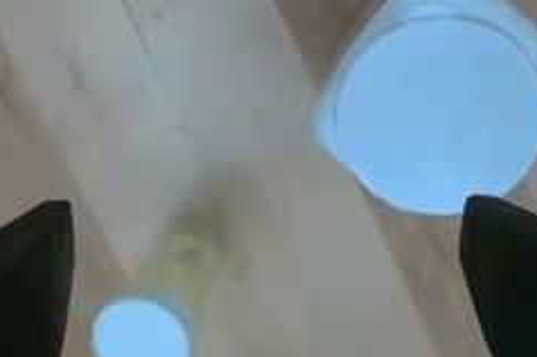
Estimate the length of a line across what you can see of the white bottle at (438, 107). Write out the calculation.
Actual span ≈ 4.8 cm
Opposite edges: (380, 195), (509, 3)
Span in pixels = √((509 - 380)² + (195 - 3)²) = 231 px
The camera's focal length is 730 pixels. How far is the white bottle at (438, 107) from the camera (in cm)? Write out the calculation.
Depth = focal length × actual span / span in pixels = 730 × 4.8 / 231 = 15.2 cm
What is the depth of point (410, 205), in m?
0.143
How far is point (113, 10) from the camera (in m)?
0.233
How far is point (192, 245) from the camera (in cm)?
23.5
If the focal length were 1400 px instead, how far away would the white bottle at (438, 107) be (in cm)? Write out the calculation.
Depth = focal length × actual span / span in pixels = 1400 × 4.8 / 231 = 29.1 cm
